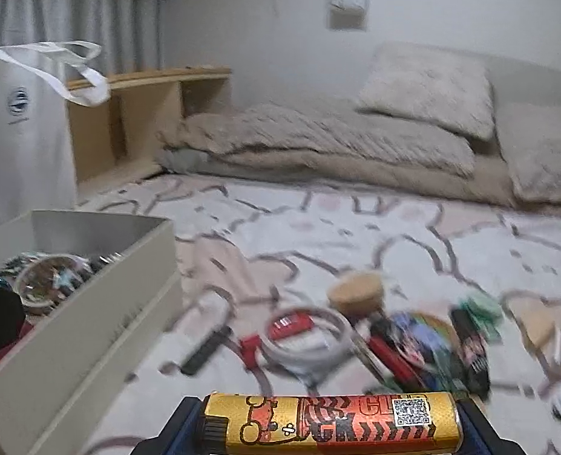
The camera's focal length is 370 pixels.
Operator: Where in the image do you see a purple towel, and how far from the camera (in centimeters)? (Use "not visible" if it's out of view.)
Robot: not visible
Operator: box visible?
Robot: yep
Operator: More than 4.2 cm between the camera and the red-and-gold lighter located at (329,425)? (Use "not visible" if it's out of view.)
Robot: yep
